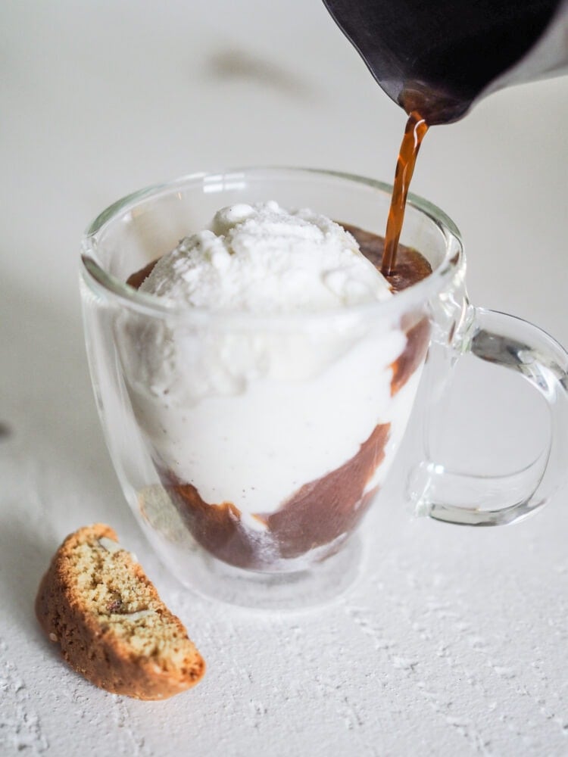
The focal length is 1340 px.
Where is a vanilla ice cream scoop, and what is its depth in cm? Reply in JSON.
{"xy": [267, 265], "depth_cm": 28.5}
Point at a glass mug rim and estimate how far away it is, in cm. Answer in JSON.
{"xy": [248, 318], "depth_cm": 27.0}
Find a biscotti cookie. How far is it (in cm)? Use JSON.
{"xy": [114, 620], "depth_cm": 29.3}
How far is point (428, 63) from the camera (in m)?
0.325
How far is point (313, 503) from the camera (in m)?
0.306
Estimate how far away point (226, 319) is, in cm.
27.1
